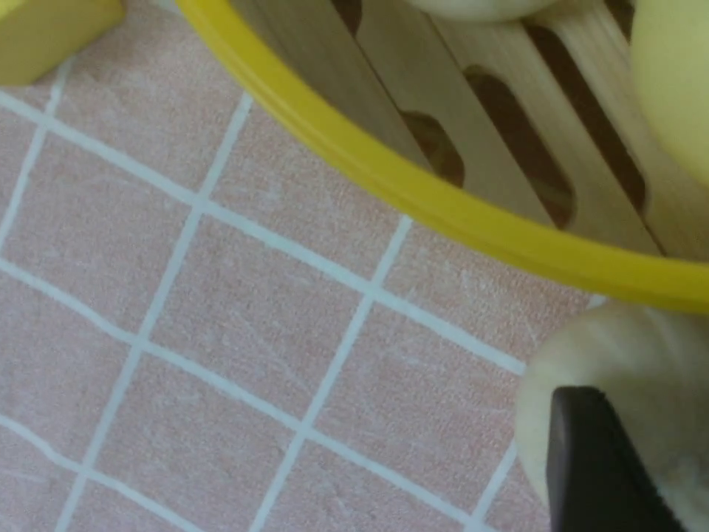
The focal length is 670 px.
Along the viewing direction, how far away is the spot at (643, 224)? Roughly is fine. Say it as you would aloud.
one hundred twenty-six millimetres
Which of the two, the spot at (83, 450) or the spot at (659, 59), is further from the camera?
the spot at (83, 450)
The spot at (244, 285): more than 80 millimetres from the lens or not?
yes
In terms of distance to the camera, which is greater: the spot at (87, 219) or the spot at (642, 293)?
the spot at (87, 219)
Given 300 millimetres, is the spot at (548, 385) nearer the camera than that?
yes
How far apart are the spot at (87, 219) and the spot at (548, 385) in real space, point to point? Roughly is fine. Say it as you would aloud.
one hundred sixteen millimetres
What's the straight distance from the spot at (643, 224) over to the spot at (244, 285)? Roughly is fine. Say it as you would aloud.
ninety-one millimetres
